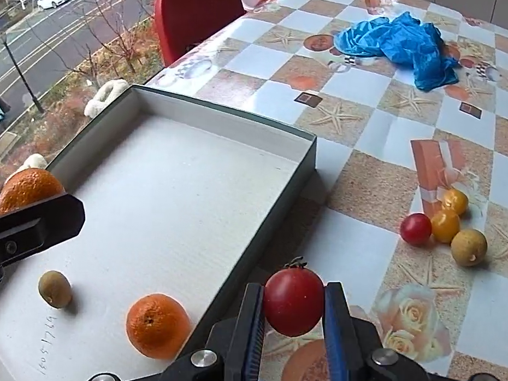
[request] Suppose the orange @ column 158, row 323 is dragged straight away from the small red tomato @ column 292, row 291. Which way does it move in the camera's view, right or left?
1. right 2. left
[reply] 2
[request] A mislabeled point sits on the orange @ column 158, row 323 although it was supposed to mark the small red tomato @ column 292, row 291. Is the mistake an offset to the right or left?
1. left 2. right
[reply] 1
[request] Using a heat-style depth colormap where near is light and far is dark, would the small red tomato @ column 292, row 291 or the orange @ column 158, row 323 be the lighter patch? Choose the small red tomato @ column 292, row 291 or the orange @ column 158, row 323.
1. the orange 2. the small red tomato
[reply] 2
